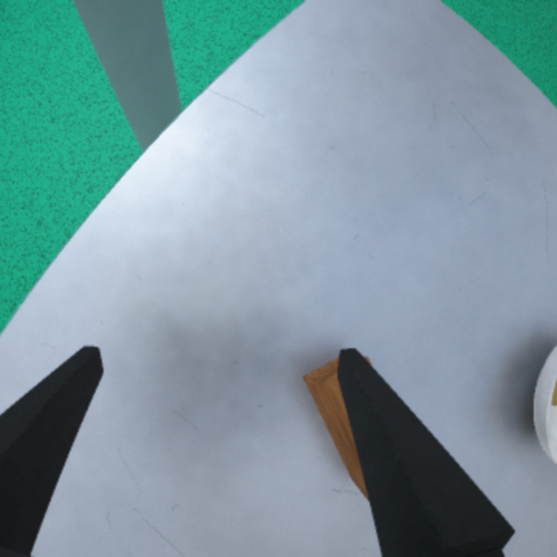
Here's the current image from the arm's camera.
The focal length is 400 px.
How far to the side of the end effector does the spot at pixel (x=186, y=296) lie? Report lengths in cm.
left: 1.8
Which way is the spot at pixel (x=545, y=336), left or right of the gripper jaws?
right
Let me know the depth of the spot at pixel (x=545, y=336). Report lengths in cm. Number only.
19.1
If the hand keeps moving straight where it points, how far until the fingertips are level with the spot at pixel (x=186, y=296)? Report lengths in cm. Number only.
5.7
